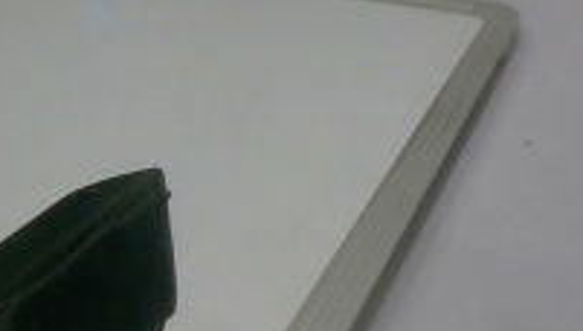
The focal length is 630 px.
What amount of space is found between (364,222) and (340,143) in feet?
0.152

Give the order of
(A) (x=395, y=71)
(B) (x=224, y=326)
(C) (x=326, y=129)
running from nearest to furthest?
(B) (x=224, y=326) → (C) (x=326, y=129) → (A) (x=395, y=71)

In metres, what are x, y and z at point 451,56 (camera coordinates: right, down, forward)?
(0.074, -0.051, 0.285)

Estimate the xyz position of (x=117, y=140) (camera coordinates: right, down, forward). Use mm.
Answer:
(-67, -10, 268)

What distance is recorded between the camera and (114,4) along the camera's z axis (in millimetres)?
368

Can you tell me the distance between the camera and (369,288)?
18.8cm

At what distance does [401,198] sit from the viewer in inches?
8.49

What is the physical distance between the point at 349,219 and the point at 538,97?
111 millimetres

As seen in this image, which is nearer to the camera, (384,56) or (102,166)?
(102,166)

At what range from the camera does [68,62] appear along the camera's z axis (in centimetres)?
32.2

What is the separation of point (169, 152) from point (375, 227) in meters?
0.093

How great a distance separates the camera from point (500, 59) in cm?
27.8

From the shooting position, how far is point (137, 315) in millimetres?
80

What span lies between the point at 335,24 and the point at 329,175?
114 mm

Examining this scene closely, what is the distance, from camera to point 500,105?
0.262m

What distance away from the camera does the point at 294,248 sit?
0.210 metres

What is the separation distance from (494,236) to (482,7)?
15.2cm

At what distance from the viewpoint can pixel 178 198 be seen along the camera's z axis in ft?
0.774

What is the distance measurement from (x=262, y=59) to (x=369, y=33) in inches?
2.12

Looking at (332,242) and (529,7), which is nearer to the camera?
(332,242)

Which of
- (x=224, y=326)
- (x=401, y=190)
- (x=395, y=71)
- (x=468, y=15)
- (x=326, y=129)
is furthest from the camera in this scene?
(x=468, y=15)

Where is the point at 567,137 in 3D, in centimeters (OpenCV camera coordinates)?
(11.1, -1.1, 24.0)

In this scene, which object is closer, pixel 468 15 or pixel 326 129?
pixel 326 129
